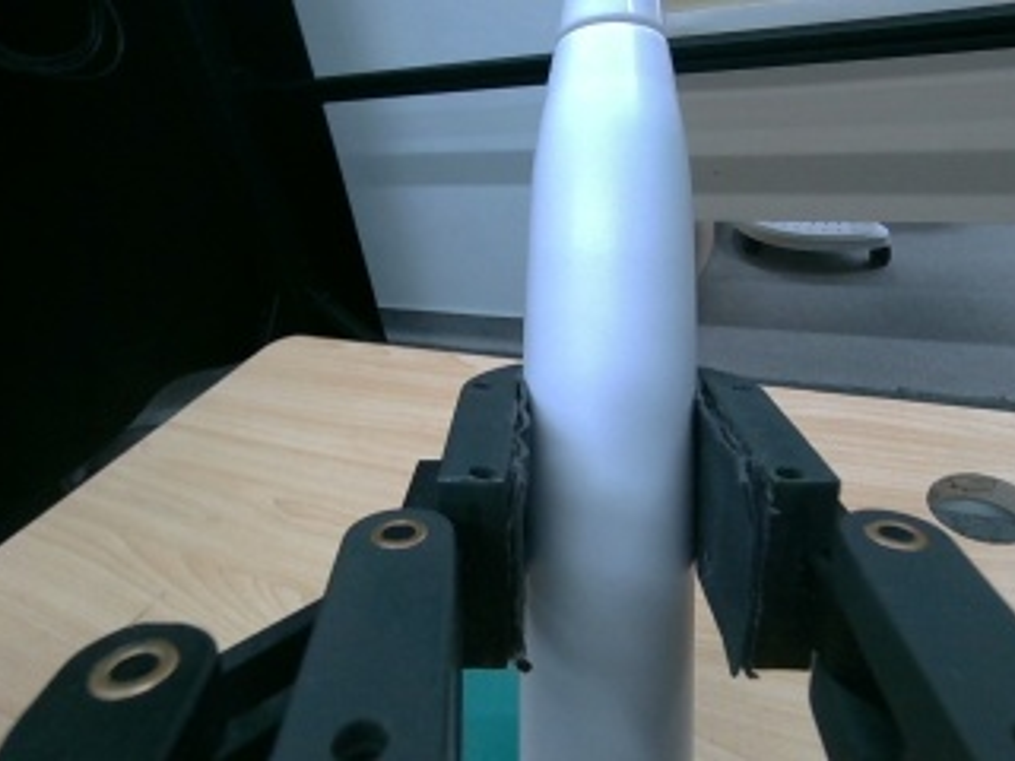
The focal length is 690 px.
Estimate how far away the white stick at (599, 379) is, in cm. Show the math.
Actual size ≈ 2.3 cm
Edge pixels: (527, 379), (692, 381)
Apparent size = √((692 − 527)² + (381 − 379)²) = 165 px
Distance = focal length × actual size ÷ apparent size = 690 × 2.3 ÷ 165 = 9.6 cm
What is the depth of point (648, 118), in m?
0.097
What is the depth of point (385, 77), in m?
1.115
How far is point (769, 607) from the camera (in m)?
0.077
